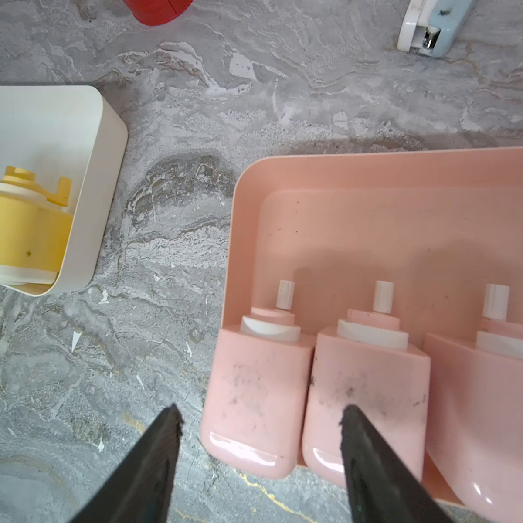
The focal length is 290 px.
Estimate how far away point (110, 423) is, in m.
0.262
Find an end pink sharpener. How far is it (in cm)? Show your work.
Pixel: (257, 391)
Edge pixels: (211, 370), (308, 383)
Size in pixels = sqrt((308 - 211)^2 + (383 - 370)^2) = 98 px
Real size ≈ 5.2 cm
Depth = focal length * real size / size in pixels = 290 * 5.2 / 98 = 15.4 cm
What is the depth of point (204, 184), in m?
0.270
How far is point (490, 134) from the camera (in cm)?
20.9
